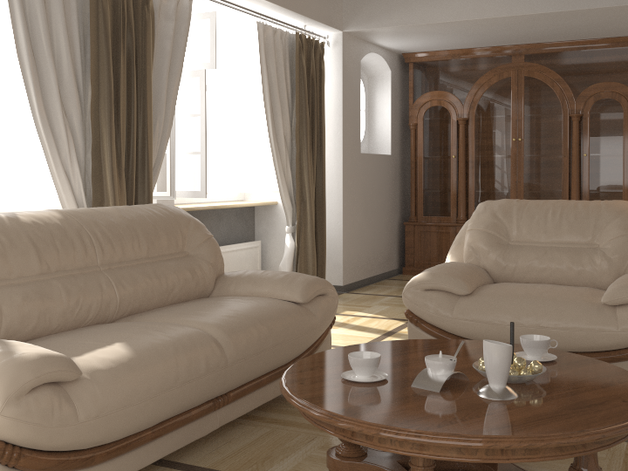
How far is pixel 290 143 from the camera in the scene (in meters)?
6.26

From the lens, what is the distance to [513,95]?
751 cm

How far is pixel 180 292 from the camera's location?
3535 mm

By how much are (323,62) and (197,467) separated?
14.7 feet

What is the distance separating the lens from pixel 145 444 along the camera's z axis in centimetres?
258

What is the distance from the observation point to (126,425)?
2.41 m

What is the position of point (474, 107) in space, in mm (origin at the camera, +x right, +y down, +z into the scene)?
(1601, -1279, 7693)

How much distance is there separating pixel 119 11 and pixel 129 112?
565mm

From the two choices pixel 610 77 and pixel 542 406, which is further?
pixel 610 77

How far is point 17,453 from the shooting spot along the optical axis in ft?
6.75

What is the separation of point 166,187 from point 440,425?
3.73m

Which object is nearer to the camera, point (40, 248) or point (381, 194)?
point (40, 248)

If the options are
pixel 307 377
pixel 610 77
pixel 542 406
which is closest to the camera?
pixel 542 406

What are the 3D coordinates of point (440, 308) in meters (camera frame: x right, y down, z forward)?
(0.63, 0.36, 3.84)

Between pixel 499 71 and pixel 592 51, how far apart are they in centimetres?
88

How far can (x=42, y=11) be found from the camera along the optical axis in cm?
381

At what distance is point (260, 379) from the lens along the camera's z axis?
126 inches

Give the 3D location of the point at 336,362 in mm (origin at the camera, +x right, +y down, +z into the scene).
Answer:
(77, 438, 2702)

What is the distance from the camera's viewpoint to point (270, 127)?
5994 mm

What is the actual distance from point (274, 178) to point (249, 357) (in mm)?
4180

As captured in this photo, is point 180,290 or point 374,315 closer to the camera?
point 180,290

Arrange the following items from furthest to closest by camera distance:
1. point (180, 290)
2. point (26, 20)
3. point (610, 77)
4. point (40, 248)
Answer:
point (610, 77)
point (26, 20)
point (180, 290)
point (40, 248)

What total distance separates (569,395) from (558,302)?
141 centimetres
